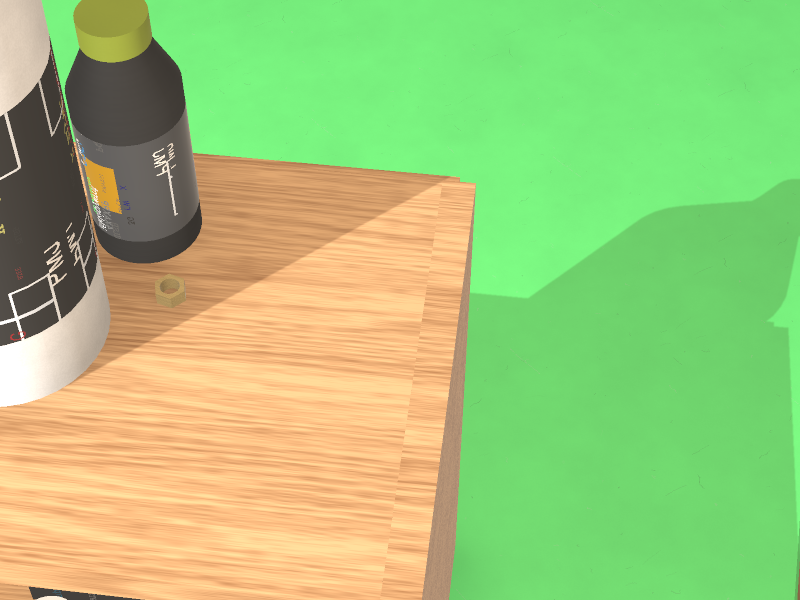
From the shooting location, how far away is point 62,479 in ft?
2.061

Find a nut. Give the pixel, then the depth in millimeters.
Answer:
(169,284), 691 millimeters

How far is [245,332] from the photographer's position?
677mm

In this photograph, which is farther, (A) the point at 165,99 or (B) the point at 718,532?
(B) the point at 718,532

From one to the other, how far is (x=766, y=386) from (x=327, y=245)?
468mm

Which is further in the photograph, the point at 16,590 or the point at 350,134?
the point at 350,134

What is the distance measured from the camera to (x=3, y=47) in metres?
0.524

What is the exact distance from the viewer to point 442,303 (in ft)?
2.255

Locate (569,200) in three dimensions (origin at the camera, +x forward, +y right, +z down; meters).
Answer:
(1.182, 0.129, -0.076)

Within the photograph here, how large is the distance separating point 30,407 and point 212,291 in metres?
0.096

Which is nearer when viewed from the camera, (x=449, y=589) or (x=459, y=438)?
(x=459, y=438)

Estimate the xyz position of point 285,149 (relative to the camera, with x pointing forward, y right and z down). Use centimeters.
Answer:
(121.7, -9.0, -11.8)

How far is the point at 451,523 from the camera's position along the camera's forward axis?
86.6 centimetres

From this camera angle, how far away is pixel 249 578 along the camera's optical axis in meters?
0.599

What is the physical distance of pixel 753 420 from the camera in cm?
105.1

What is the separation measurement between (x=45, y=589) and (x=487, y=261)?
403 millimetres

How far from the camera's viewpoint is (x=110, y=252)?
705mm

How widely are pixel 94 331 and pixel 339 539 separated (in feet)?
0.466
